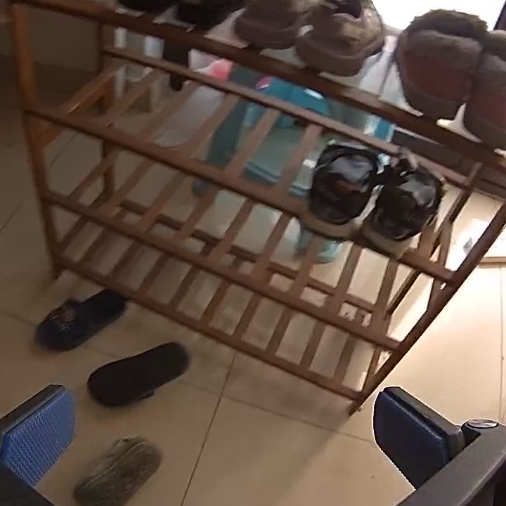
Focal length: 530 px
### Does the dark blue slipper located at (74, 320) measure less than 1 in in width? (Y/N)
N.

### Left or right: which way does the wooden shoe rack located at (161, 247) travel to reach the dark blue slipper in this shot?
Left.

